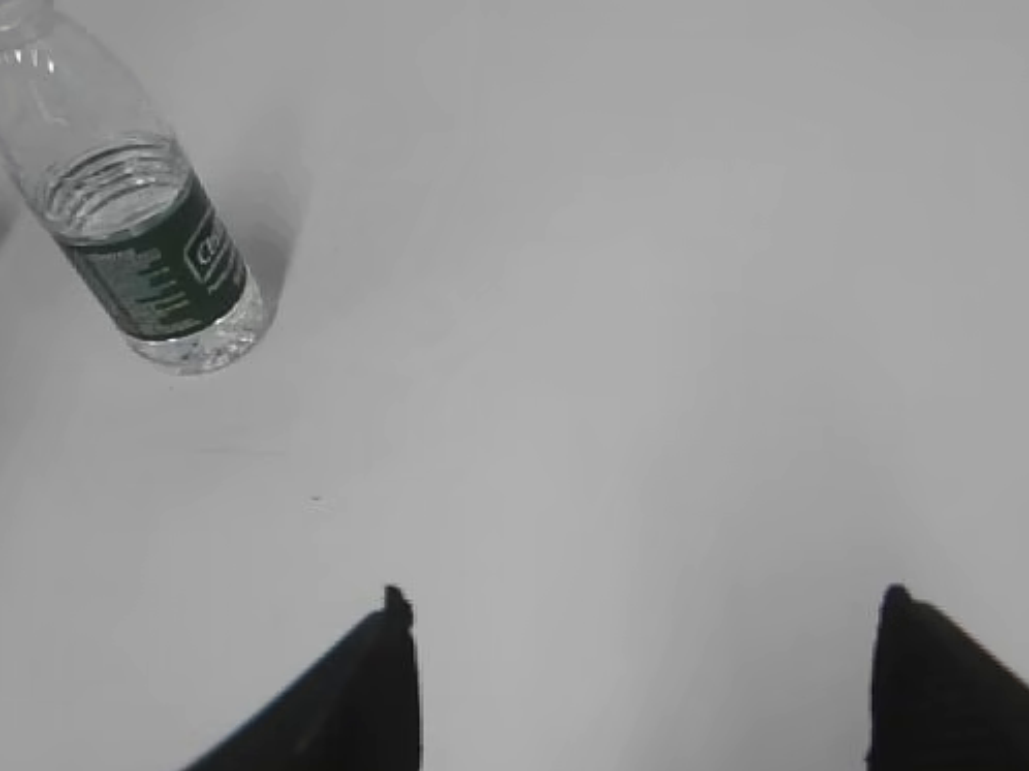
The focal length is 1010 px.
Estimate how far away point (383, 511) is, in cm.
41.5
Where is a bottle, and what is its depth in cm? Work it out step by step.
Location: (143, 228)
Edge pixels: (46, 226), (175, 136)
Size in the image = sqrt((175 - 46)^2 + (226 - 136)^2) = 157 px
Actual size: about 5.8 cm
Distance = focal length * actual size / size in the image = 1010 * 5.8 / 157 = 37.3 cm
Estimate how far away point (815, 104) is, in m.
0.567
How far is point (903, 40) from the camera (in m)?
0.601
